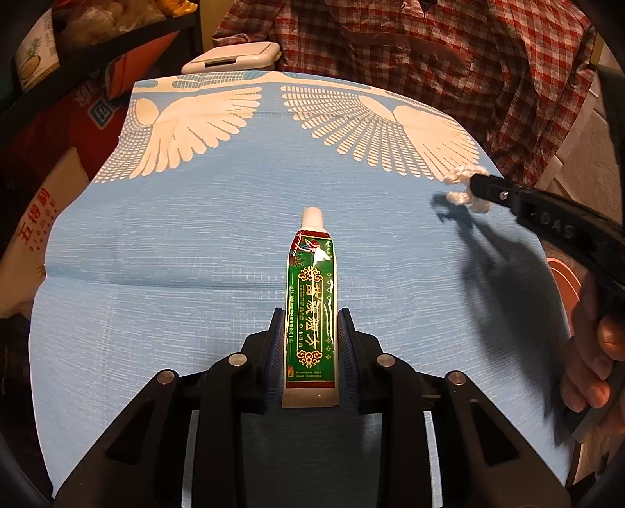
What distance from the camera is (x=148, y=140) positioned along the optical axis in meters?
0.198

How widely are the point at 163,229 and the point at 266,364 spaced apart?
4.83 inches

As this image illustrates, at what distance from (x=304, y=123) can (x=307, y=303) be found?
0.193 meters

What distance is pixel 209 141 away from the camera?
0.655ft

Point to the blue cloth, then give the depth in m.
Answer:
(176, 273), 0.129 m

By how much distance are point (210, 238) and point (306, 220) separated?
2.47 inches

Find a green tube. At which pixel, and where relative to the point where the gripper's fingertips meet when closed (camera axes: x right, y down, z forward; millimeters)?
[311, 309], offset (-1, -7, -11)

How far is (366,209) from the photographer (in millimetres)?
174

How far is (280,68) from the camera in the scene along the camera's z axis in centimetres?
48.4

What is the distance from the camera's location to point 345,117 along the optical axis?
9.32 inches

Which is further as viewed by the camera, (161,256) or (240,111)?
(240,111)

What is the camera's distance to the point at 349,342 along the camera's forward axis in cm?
9.2

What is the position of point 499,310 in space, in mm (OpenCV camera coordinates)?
(135, 40, 132)

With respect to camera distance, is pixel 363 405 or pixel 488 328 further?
pixel 488 328

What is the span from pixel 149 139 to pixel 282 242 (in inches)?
8.17

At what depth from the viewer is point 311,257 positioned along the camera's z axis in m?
0.134

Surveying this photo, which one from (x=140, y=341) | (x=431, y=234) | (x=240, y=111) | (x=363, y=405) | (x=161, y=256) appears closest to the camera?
(x=363, y=405)

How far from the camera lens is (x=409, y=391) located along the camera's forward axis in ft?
0.199

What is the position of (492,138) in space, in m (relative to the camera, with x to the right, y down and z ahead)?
(0.394, -0.255, 0.373)
